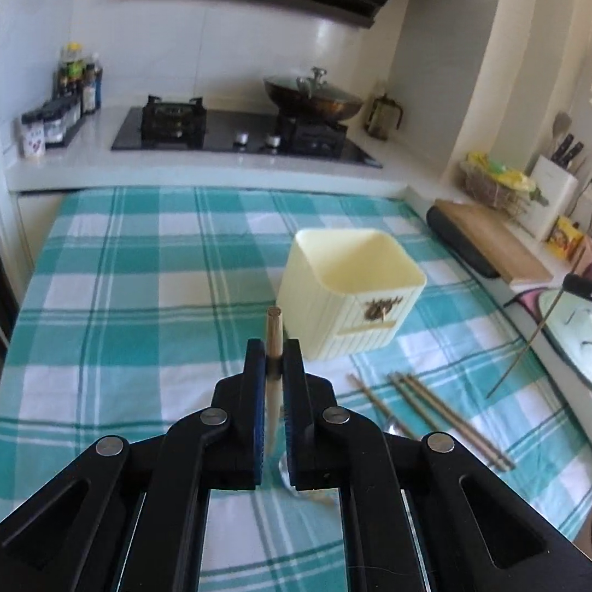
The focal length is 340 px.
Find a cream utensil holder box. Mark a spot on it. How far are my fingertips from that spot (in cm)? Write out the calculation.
Where the fingertips would meet: pixel (269, 351), depth ~ 13.1 cm
Cream utensil holder box: pixel (322, 292), depth ~ 37.1 cm
Forward = object depth - fingertip depth = 37.1 - 13.1 = 24.0 cm
Right of the fingertips ~ 5.9 cm
Down from the fingertips ~ -0.3 cm
Total distance = sqrt(forward**2 + right**2 + down**2) = sqrt(24.0**2 + 5.9**2 + (-0.3)**2) = 24.7 cm
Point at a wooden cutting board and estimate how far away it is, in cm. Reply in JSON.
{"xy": [480, 223], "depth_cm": 73.9}
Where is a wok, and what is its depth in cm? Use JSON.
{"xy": [310, 97], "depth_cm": 83.8}
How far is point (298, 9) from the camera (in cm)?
98.0
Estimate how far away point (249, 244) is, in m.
0.61
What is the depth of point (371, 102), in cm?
128.5
